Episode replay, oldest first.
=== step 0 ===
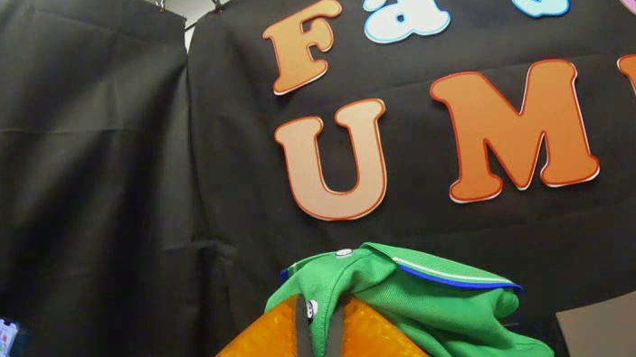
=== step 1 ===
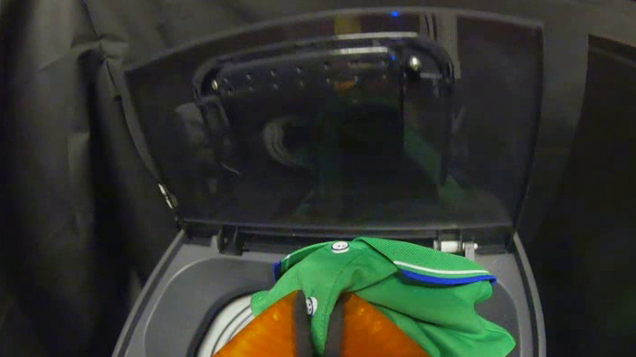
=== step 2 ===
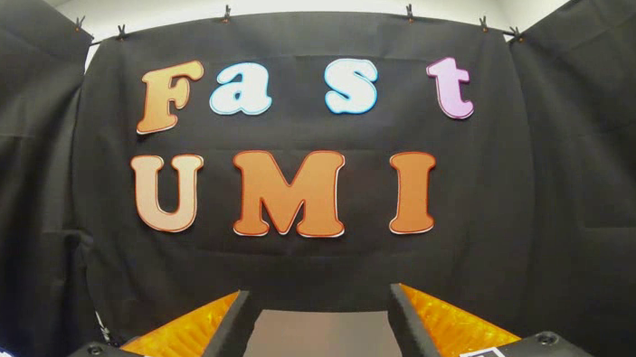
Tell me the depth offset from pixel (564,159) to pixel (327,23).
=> 0.292m
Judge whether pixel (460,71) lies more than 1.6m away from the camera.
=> no
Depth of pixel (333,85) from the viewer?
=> 1.062m
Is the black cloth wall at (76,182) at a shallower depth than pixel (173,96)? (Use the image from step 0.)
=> yes
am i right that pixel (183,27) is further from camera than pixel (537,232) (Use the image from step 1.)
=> no
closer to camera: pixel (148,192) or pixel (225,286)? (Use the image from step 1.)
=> pixel (225,286)
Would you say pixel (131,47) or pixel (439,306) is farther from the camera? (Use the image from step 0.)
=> pixel (131,47)
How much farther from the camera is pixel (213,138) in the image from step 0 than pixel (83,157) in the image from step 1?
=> 0.418m
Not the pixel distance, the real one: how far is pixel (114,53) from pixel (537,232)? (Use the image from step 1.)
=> 1.209m
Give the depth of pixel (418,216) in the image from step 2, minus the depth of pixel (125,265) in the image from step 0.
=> 0.387m
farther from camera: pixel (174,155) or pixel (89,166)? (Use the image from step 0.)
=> pixel (174,155)
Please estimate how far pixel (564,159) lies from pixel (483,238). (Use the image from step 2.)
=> 0.489m
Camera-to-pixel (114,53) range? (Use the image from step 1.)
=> 0.509m
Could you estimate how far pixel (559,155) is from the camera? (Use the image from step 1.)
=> 0.482m
